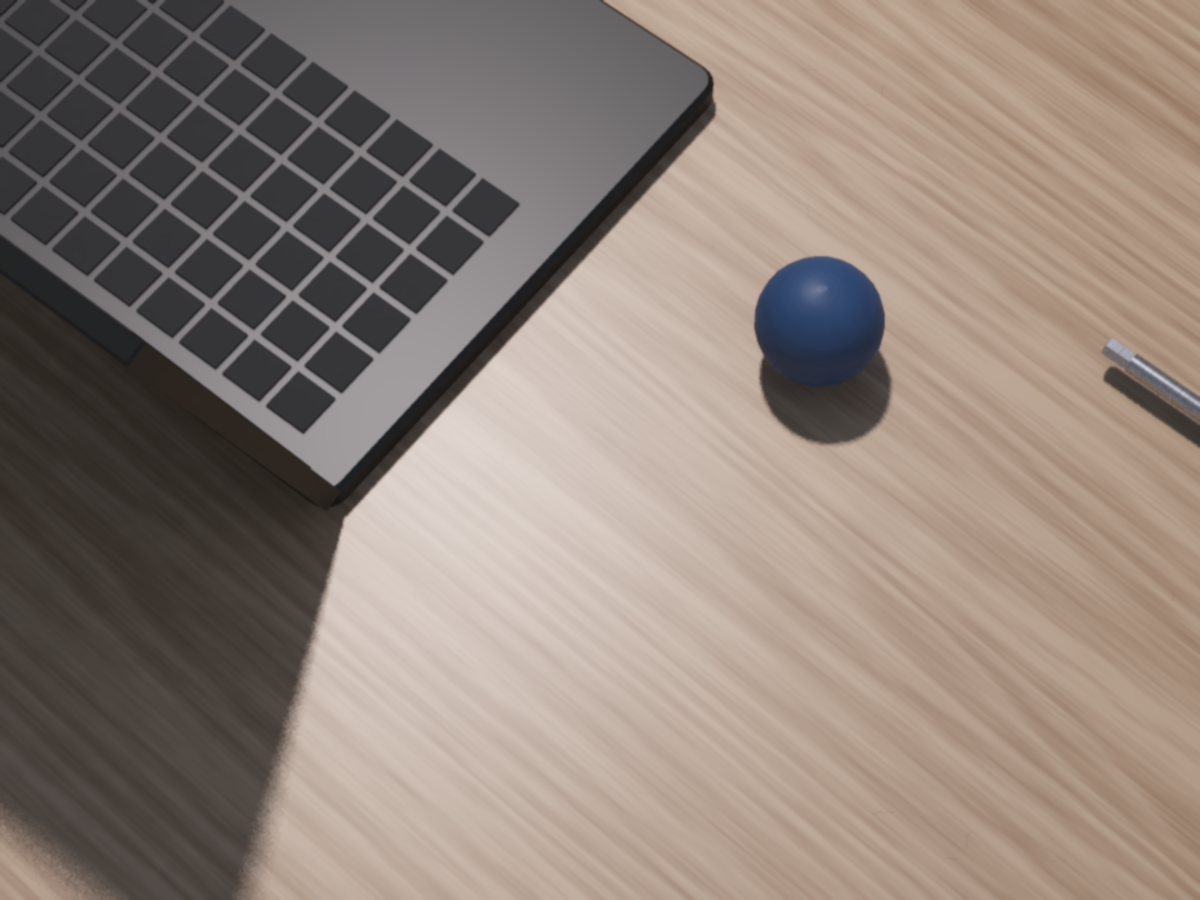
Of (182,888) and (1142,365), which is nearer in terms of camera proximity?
(182,888)

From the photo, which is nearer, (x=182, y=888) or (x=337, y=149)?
(x=182, y=888)

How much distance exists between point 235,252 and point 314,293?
0.104ft

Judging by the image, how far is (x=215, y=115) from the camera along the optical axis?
101.8cm

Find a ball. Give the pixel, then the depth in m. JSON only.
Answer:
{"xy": [819, 321], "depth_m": 0.950}

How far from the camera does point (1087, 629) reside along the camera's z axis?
946mm

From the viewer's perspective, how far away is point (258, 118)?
1016 mm

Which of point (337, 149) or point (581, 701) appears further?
point (337, 149)

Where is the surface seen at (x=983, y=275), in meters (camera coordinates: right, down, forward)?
(0.130, -0.059, 1.005)

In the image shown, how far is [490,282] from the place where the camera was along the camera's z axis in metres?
0.989

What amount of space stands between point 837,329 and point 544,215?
11.4 centimetres

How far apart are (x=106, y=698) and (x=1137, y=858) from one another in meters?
0.324

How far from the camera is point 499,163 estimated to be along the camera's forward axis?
1010 mm

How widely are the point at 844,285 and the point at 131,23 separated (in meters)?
0.272

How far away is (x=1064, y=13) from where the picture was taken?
1053 mm

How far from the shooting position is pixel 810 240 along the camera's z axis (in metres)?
1.011

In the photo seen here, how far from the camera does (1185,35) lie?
1.049m

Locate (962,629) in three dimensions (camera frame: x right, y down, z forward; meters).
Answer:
(0.115, 0.057, 0.946)
